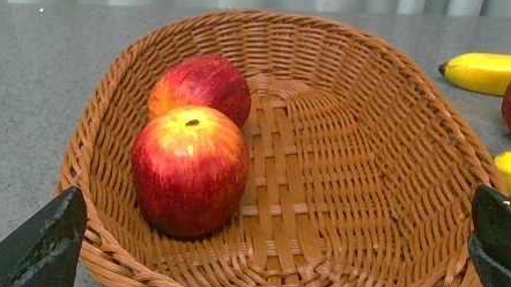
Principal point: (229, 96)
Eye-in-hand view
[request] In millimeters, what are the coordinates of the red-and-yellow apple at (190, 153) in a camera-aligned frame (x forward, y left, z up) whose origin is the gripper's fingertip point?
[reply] (138, 29, -8)
